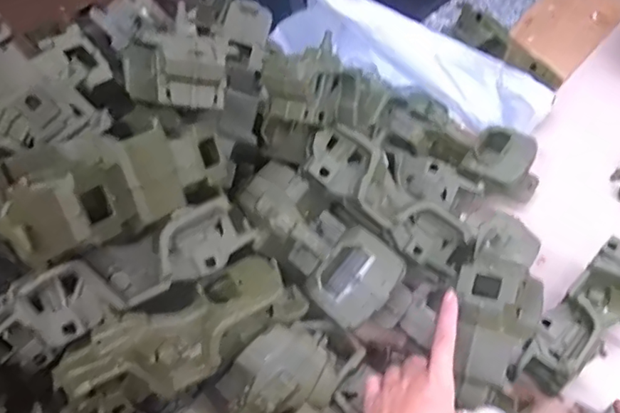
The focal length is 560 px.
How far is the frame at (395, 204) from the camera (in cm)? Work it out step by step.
Opposite edges: (312, 142), (457, 272)
Actual size ≈ 18.0 cm
Apparent size = √((457 - 312)² + (272 - 142)²) = 195 px
Depth = focal length · actual size / apparent size = 560 · 18.0 / 195 = 51.7 cm
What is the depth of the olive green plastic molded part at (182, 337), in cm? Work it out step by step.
Opposite edges: (54, 388), (282, 283)
Actual size ≈ 19.7 cm
Apparent size = √((282 - 54)² + (388 - 283)²) = 251 px
Depth = focal length · actual size / apparent size = 560 · 19.7 / 251 = 44.0 cm
